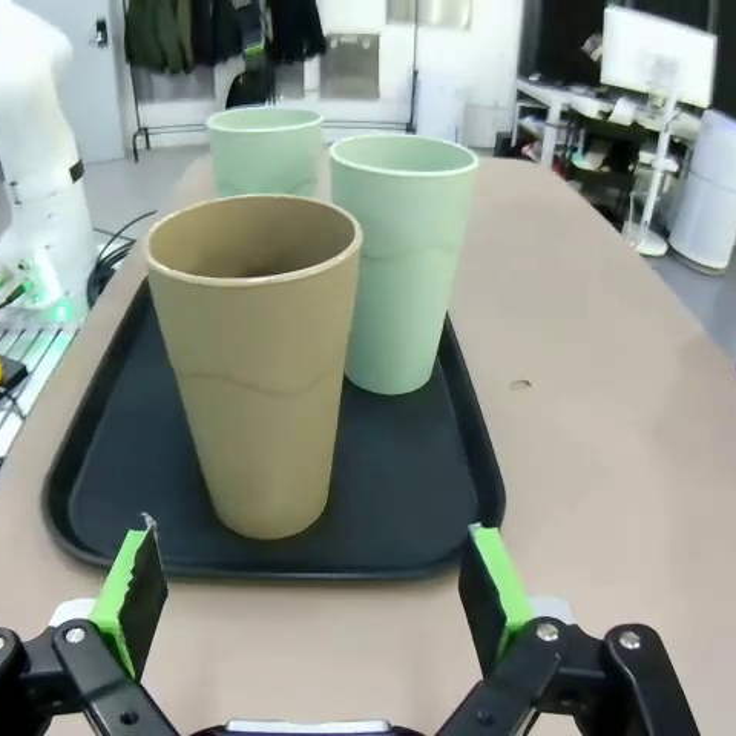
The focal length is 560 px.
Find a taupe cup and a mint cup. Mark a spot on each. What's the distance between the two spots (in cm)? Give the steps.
Taupe cup: at (212, 252), depth ≈ 24.7 cm
Mint cup: at (407, 184), depth ≈ 26.9 cm
Difference in the image plane ≈ 10.4 cm
Depth difference = 26.9 - 24.7 = 2.2 cm
Total distance = sqrt(difference in the image plane^2 + depth difference^2) = sqrt(10.4^2 + 2.2^2) = 10.6 cm
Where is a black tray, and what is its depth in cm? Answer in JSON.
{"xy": [416, 476], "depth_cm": 31.8}
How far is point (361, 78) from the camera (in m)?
3.605
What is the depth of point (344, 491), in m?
0.311
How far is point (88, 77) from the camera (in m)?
3.436
